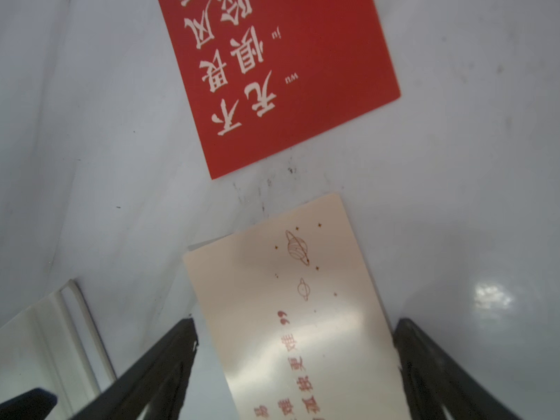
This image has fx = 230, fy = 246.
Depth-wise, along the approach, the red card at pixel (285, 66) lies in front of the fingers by 5.5 centimeters.
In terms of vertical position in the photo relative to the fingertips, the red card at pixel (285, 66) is further up.
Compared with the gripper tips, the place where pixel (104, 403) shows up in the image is lower.
